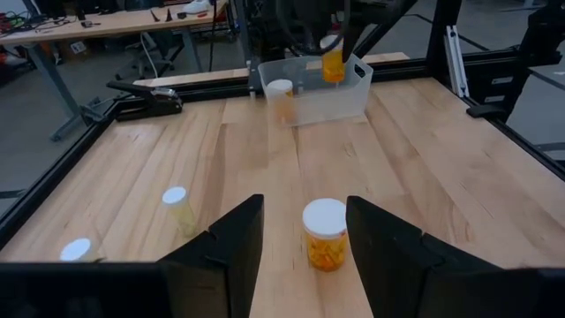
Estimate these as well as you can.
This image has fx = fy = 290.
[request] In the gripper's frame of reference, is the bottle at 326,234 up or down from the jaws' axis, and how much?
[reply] down 0.09 m
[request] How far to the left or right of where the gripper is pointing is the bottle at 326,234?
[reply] right 0.03 m
